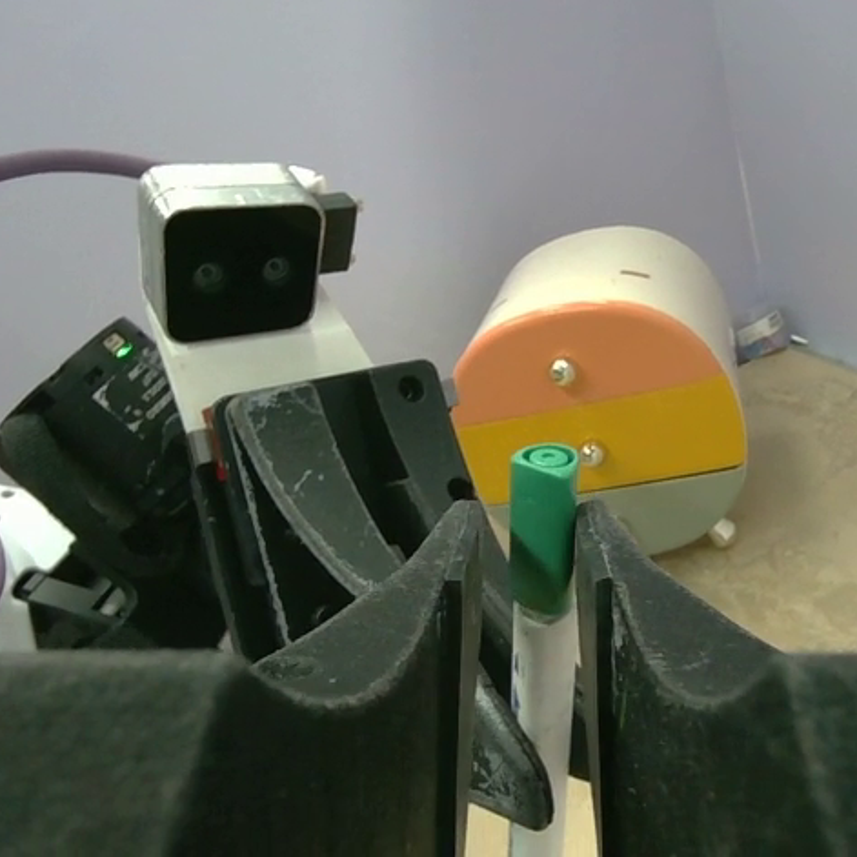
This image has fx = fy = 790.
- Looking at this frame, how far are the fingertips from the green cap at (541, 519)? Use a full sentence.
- From the end effector fingertips to the green cap at (541, 519) it is 0.6 in.
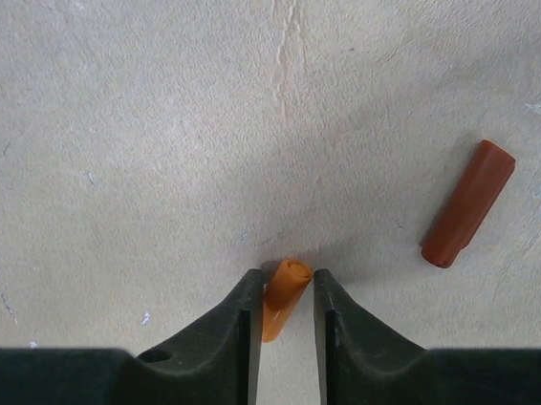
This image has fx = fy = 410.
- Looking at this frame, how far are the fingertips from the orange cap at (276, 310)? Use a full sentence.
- From the end effector fingertips to the orange cap at (276, 310) it is 0.5 in.
